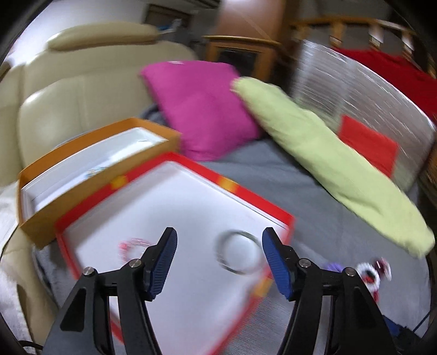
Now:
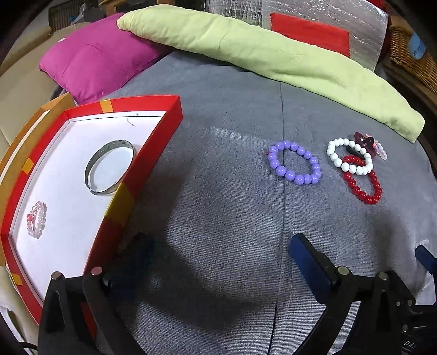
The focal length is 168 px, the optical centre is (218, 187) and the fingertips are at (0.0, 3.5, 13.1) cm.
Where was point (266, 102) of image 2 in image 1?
[331, 227]
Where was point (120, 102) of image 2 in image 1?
[244, 192]
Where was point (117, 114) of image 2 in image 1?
[235, 197]
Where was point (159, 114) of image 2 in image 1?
[275, 221]
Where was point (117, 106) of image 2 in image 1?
[240, 192]
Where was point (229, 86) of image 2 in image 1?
[310, 203]
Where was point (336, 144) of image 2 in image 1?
[361, 268]
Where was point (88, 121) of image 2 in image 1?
[198, 180]
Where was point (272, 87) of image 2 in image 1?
[336, 211]
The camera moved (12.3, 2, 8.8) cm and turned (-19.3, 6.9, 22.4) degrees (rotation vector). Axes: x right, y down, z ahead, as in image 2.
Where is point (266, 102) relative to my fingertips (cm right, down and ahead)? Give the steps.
Match in image 1: (331, 227)
Lens distortion: too large to triangulate
Estimated depth ~ 21.8 cm
Right of the camera ~ 7.1 cm
Down from the camera ~ -12.5 cm
From the fingertips = (right, down, depth) - fingertips = (7.1, -12.5, 21.8) - (0.0, 3.5, 13.1) = (7.1, -16.0, 8.7) cm
Between the fingers? no
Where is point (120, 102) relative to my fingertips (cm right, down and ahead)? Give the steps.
Match in image 1: (244, 192)
Lens distortion: too large to triangulate
Estimated depth ~ 17.3 cm
Right of the camera ~ -12.9 cm
Down from the camera ~ -11.1 cm
From the fingertips = (right, down, depth) - fingertips = (-12.9, -11.1, 17.3) - (0.0, 3.5, 13.1) = (-12.9, -14.6, 4.2) cm
Between the fingers? no
